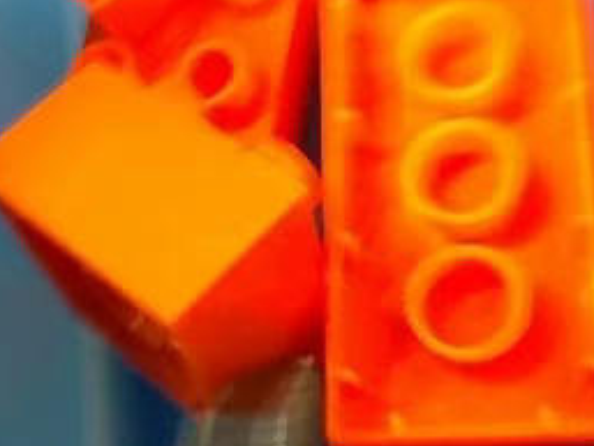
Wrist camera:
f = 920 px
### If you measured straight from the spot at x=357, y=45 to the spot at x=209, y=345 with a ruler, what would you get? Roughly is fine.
Approx. 4 cm.

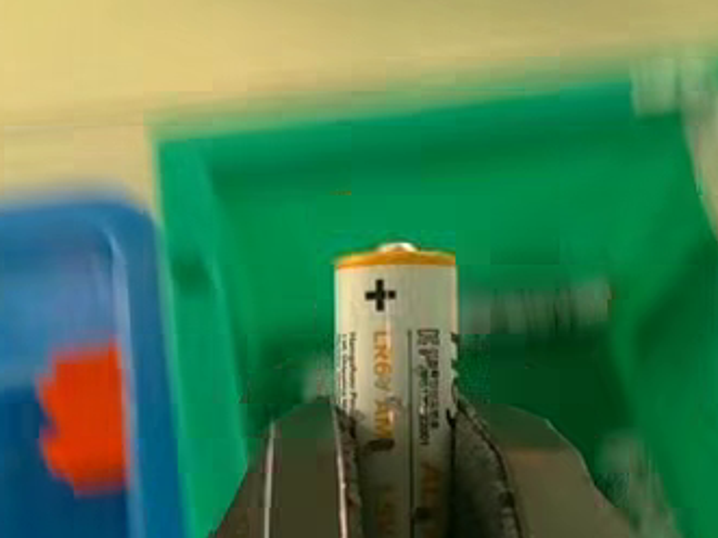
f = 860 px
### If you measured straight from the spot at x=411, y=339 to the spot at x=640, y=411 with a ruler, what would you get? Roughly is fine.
Approx. 14 cm.

